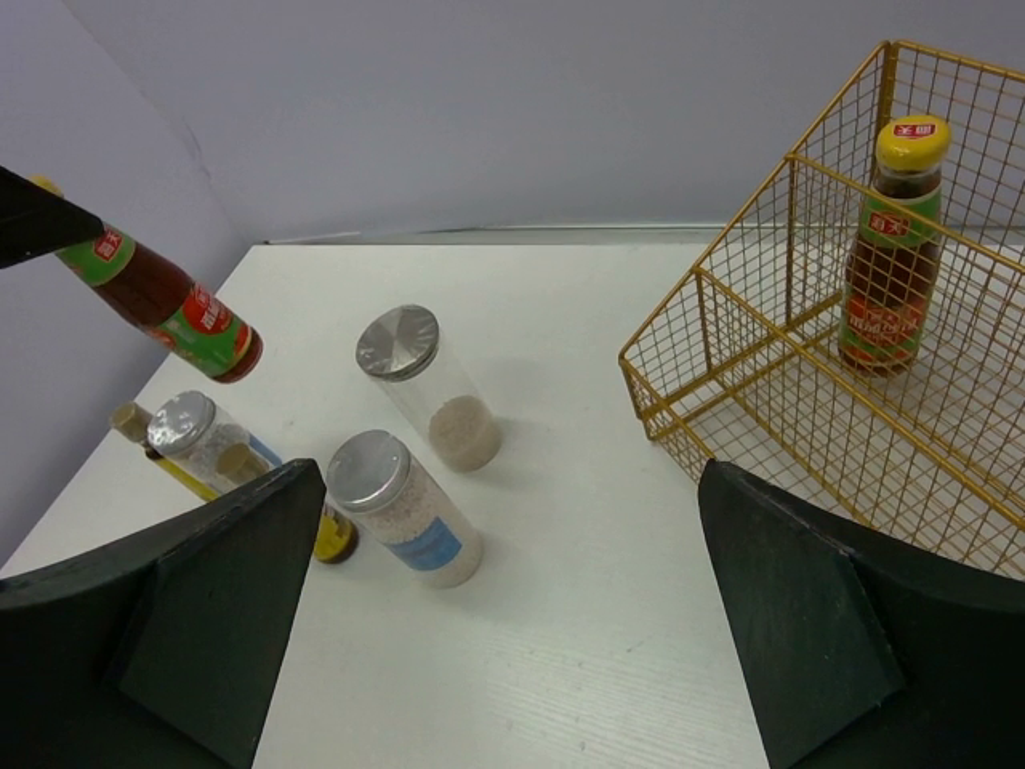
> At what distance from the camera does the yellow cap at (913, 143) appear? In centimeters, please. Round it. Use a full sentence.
As far as I can tell, the yellow cap at (913, 143) is 32 cm from the camera.
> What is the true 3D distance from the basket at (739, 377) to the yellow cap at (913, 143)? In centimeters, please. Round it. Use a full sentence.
The distance separating the basket at (739, 377) and the yellow cap at (913, 143) is roughly 24 cm.
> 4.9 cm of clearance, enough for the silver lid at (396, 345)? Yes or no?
No
